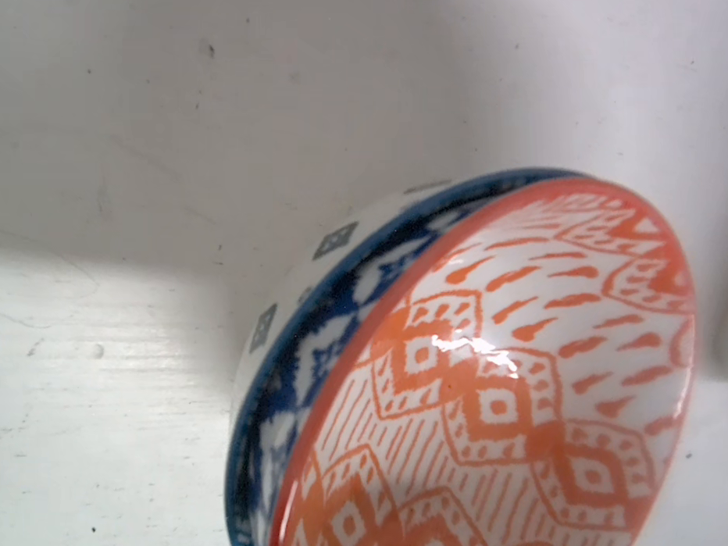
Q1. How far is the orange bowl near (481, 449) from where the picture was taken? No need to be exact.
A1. Its depth is about 0.15 metres.

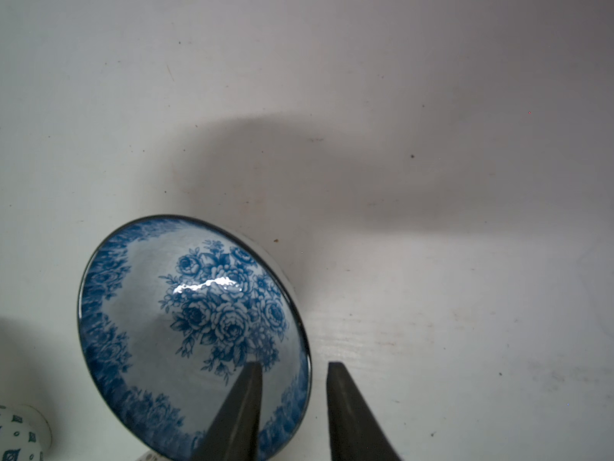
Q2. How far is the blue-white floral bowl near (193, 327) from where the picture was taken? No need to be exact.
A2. Its depth is about 0.16 metres.

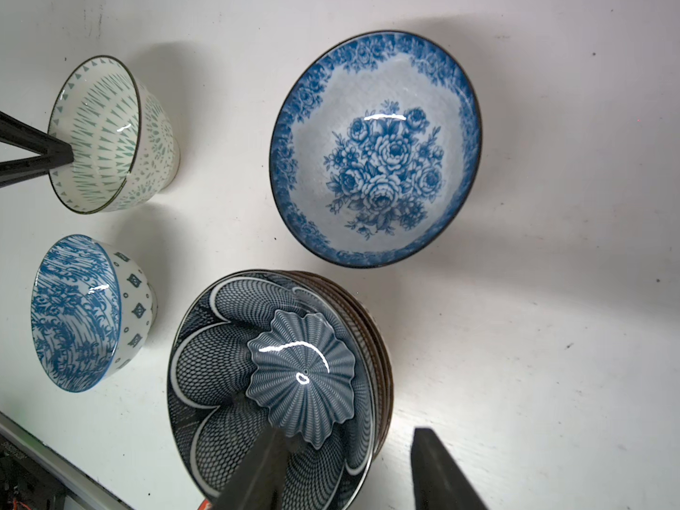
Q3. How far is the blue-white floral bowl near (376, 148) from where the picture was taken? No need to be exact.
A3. Its depth is about 0.21 metres.

